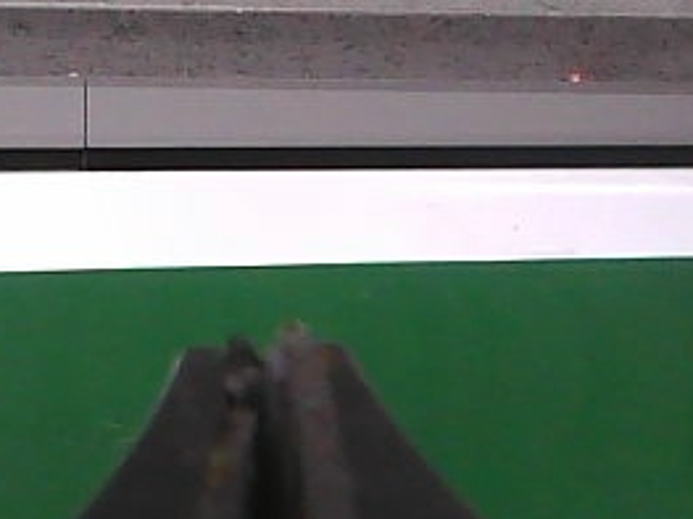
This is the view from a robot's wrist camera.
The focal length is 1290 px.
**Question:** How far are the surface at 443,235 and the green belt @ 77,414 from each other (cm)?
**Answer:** 26.8cm

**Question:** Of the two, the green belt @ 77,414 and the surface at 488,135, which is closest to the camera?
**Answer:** the green belt @ 77,414

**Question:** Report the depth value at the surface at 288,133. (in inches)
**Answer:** 26.5in

